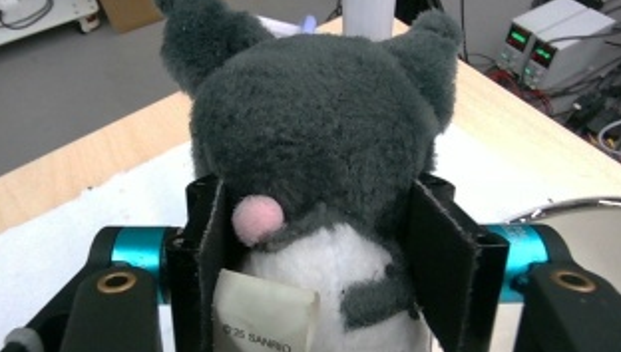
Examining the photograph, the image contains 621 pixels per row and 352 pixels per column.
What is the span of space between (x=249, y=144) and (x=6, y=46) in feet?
6.51

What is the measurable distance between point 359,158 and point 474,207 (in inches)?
8.49

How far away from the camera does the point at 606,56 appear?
51.49 inches

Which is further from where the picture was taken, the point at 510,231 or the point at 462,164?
the point at 462,164

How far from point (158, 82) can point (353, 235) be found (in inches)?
57.82

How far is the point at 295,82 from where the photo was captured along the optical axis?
0.08 meters

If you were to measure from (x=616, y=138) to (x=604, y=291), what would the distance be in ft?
4.27

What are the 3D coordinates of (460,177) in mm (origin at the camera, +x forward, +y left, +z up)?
(293, -97, -2)

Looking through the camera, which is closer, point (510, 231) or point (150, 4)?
point (510, 231)

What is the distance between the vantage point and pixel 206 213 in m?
0.08

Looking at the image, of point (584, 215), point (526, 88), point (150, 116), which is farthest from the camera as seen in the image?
point (526, 88)

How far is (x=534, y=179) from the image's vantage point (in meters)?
0.30

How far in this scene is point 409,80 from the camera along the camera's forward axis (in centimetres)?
9.5

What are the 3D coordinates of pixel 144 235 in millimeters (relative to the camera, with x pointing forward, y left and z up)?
(80, 32, -12)

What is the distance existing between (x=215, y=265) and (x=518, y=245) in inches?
2.18

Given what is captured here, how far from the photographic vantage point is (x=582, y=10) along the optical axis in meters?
1.26

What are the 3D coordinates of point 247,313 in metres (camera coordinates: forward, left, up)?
(0.072, 0.011, -0.023)

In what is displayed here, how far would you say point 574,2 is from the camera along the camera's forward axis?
128.5 cm

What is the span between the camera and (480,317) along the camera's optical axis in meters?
0.07

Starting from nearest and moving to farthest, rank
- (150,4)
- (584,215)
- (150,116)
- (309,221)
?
1. (309,221)
2. (584,215)
3. (150,116)
4. (150,4)

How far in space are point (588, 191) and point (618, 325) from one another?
269mm

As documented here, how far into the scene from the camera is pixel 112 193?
0.32 meters

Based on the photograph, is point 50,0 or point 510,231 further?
point 50,0
